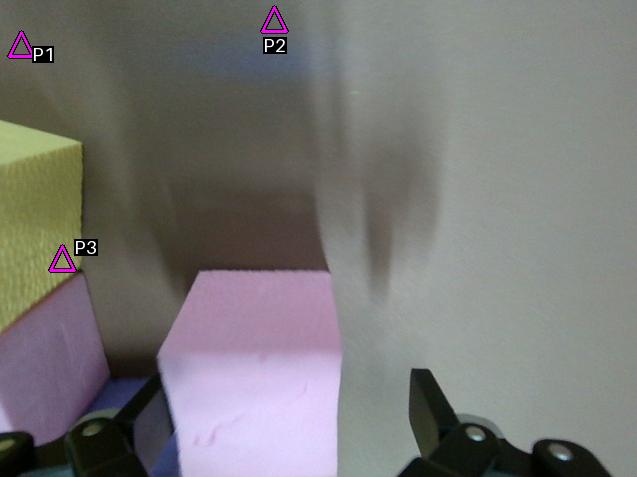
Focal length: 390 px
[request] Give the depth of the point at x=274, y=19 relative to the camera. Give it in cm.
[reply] roughly 14 centimetres
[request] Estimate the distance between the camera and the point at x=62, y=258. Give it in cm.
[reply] roughly 16 centimetres
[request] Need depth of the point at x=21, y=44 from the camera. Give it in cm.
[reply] roughly 14 centimetres
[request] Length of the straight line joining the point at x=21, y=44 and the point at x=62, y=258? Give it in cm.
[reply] roughly 8 centimetres
